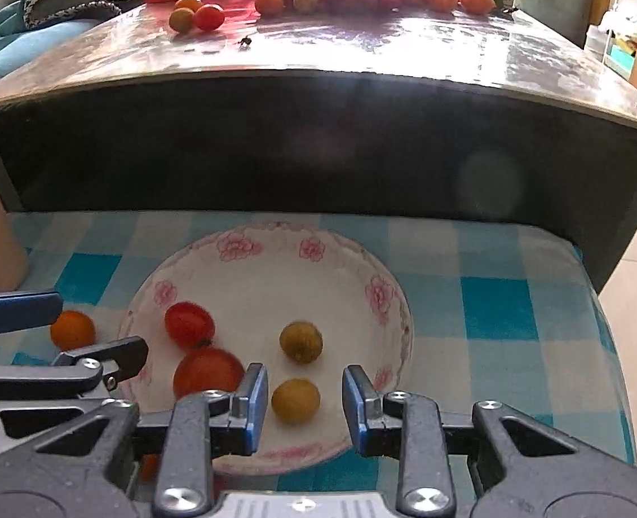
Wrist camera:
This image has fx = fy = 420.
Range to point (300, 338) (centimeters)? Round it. 24 centimeters
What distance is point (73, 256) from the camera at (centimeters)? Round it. 33 centimeters
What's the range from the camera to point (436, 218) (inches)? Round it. 13 inches
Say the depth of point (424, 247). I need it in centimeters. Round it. 32 centimeters
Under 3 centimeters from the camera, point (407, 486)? Nope
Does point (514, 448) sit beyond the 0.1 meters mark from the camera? Nope
